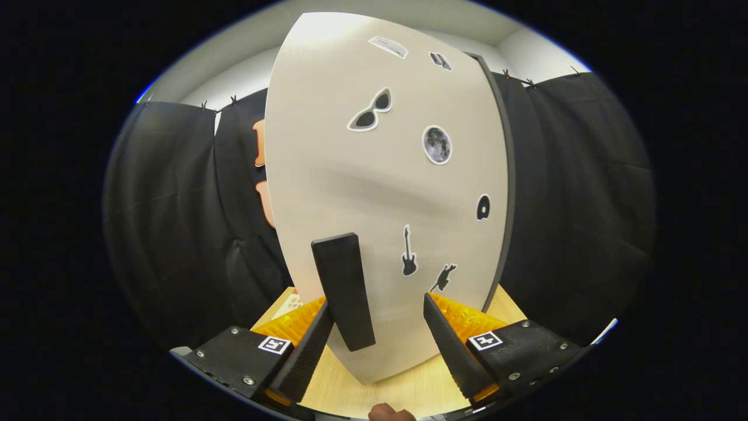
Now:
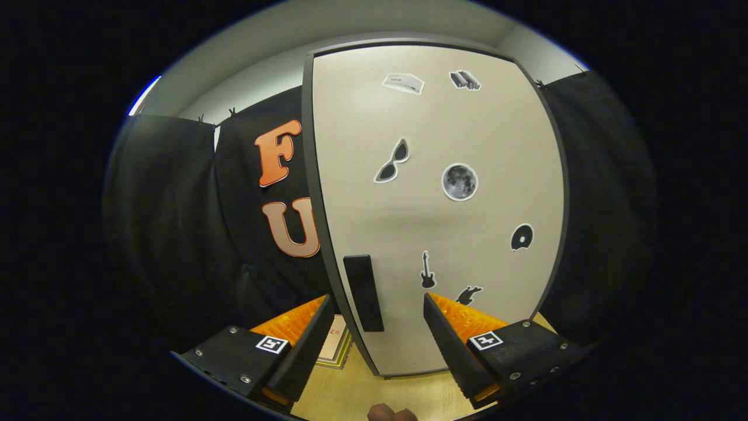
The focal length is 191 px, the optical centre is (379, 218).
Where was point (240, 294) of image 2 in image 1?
[230, 268]
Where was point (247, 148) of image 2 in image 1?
[245, 132]
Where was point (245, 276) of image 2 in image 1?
[235, 251]
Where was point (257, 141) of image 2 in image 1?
[255, 126]
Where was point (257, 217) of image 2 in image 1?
[250, 194]
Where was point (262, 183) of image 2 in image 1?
[257, 163]
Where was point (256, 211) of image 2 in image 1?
[250, 189]
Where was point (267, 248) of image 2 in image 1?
[258, 224]
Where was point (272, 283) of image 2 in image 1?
[260, 258]
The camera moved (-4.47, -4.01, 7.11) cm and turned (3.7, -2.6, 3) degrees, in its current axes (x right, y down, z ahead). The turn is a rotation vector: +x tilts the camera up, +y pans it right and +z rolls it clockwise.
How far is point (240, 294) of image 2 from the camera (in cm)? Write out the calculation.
Match in image 1: (230, 268)
Lens distortion: too large to triangulate
Estimated depth ≈ 67.4 cm
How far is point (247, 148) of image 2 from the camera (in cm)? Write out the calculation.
Match in image 1: (245, 132)
Lens distortion: too large to triangulate
Estimated depth ≈ 70.1 cm
